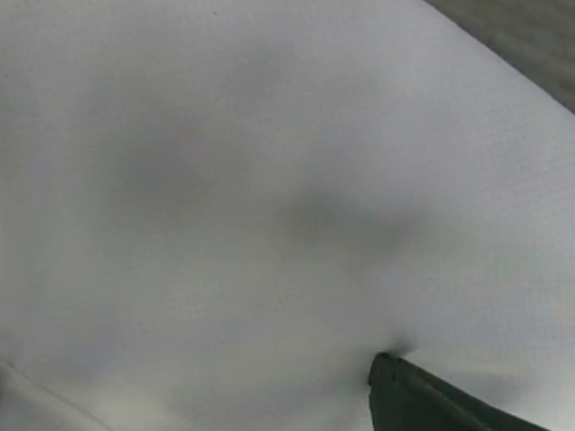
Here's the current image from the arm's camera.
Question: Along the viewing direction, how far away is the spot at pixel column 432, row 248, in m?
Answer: ~0.150 m

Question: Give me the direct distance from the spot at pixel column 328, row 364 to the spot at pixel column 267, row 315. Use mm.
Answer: ~19 mm

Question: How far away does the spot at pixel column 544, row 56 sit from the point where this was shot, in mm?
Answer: ~143 mm

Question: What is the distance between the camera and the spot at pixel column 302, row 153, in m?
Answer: ~0.138 m

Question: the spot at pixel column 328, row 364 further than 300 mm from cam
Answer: no

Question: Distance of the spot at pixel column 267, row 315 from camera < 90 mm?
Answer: no

